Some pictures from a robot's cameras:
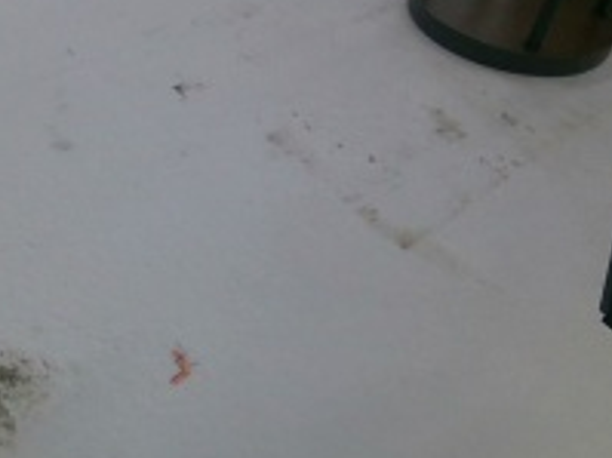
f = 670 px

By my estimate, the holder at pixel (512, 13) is 352 millimeters from the camera.
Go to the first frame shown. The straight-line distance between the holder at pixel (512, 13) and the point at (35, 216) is 262 millimeters.
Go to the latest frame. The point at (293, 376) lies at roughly 198 millimeters from the camera.
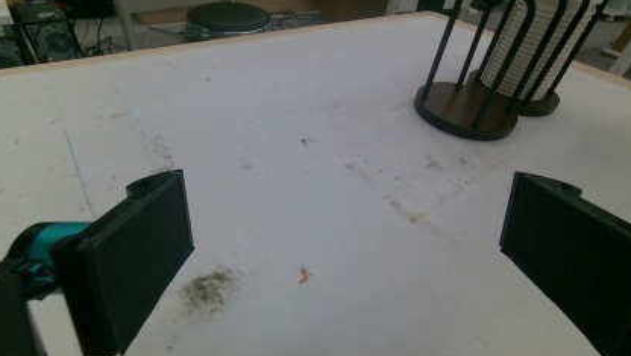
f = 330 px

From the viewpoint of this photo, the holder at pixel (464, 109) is 350 millimeters away.
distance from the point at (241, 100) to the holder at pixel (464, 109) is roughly 236 millimeters
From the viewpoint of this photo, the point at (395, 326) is 177 millimeters away.
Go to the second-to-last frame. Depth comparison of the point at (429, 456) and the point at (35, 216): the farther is the point at (35, 216).
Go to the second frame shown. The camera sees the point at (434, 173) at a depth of 280 millimeters.
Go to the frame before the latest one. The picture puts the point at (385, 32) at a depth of 344 millimeters.
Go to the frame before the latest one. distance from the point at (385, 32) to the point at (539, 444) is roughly 219 millimeters
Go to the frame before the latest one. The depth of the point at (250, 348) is 202 millimeters.
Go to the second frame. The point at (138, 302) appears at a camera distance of 67 millimeters.
